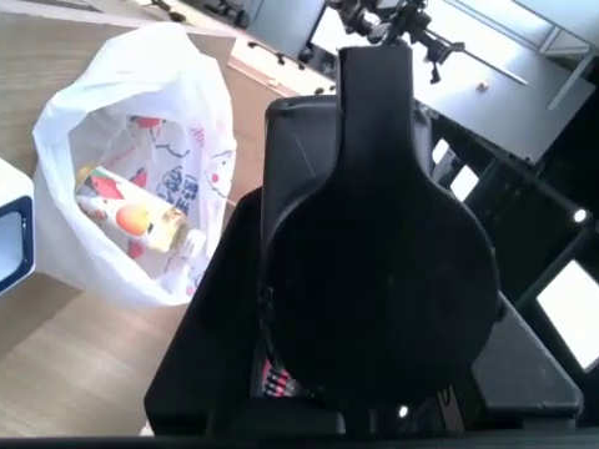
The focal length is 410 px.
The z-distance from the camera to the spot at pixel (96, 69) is 383 mm.
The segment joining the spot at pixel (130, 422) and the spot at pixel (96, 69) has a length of 493 mm.
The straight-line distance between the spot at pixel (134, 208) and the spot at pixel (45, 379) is 302 mm.
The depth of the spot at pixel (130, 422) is 595 mm.
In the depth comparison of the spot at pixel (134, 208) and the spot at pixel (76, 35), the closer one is the spot at pixel (76, 35).
